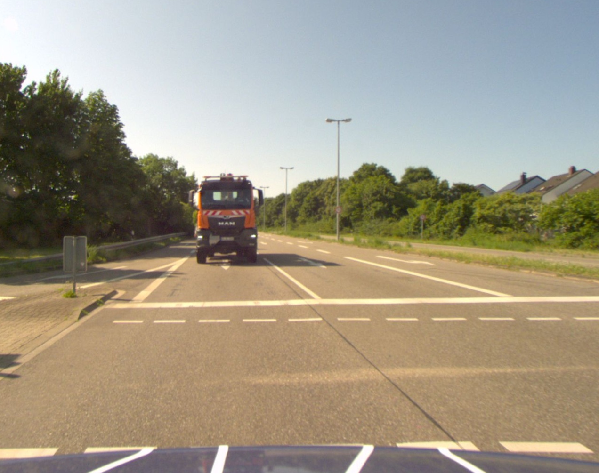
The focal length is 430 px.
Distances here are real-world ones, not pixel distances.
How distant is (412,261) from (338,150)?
20310 millimetres

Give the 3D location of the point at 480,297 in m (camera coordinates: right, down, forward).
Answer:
(3.72, 1.29, 10.07)

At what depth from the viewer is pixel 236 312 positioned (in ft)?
26.0

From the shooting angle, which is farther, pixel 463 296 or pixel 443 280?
pixel 443 280

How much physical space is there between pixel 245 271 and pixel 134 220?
2814cm

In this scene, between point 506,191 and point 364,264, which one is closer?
point 364,264

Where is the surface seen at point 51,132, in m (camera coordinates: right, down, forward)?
(-15.47, -6.46, 24.14)

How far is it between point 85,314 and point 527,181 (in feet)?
307

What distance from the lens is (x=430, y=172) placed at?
81.7 metres

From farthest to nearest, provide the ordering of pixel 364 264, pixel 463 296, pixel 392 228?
1. pixel 392 228
2. pixel 364 264
3. pixel 463 296

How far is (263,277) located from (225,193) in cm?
663

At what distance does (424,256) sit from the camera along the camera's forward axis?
20.0 m

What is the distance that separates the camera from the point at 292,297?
952 centimetres

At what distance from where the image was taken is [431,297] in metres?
9.88

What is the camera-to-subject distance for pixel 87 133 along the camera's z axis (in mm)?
27962

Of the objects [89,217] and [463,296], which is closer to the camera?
[463,296]

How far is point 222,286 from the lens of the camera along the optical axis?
11193 millimetres

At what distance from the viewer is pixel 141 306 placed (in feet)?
27.8

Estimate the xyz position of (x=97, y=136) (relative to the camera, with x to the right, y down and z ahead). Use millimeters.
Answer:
(-14261, -6977, 27825)

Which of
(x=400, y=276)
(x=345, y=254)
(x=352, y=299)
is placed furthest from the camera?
(x=345, y=254)

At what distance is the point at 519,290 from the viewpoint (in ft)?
36.5

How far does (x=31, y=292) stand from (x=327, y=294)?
7.63 metres

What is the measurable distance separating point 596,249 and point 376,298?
26600 mm
